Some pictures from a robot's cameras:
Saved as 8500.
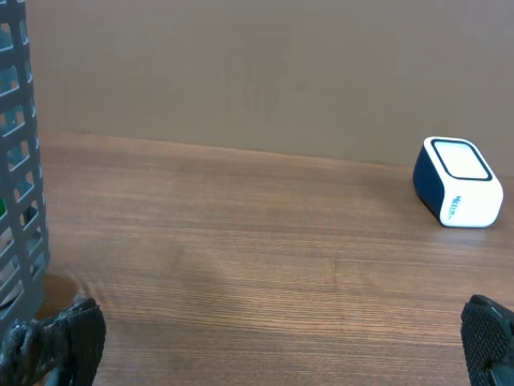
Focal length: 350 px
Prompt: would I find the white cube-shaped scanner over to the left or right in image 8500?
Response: right

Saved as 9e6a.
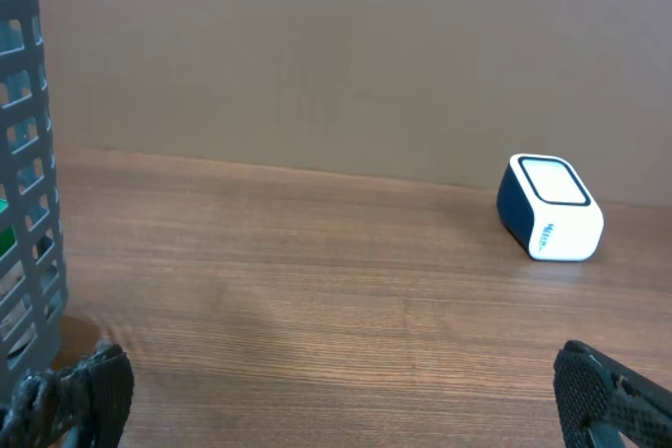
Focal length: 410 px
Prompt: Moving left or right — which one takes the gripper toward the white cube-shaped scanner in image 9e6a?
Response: right

